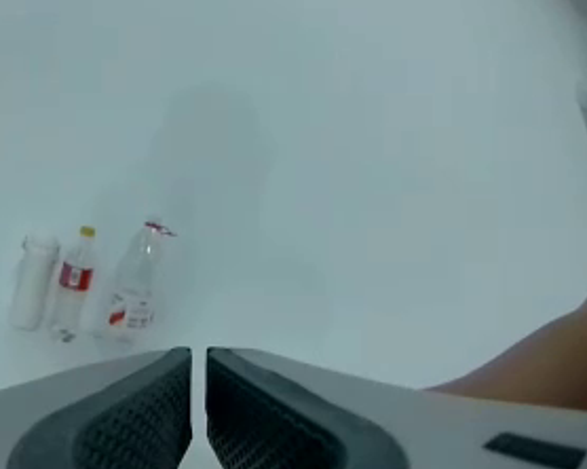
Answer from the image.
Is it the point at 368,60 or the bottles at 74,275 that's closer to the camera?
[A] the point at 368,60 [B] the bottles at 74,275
B
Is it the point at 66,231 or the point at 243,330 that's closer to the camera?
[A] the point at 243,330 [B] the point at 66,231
B
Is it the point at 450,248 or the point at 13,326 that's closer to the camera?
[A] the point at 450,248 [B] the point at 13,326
B
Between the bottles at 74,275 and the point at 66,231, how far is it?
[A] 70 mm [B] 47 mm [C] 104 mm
C
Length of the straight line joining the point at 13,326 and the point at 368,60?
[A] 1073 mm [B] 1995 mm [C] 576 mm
A
